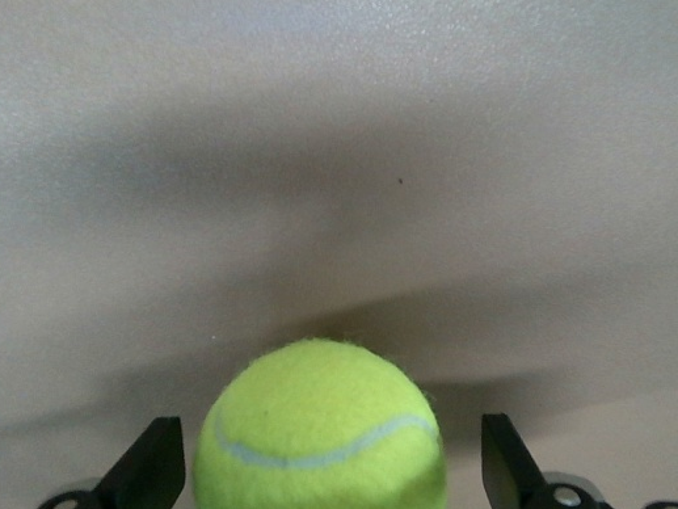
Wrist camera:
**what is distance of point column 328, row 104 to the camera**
13.6 centimeters

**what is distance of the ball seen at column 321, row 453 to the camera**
11.4 centimeters

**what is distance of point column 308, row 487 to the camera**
11.2 centimeters

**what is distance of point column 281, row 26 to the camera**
13.0 centimeters

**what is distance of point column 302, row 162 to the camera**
14.2 centimeters

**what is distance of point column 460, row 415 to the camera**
16.8 centimeters

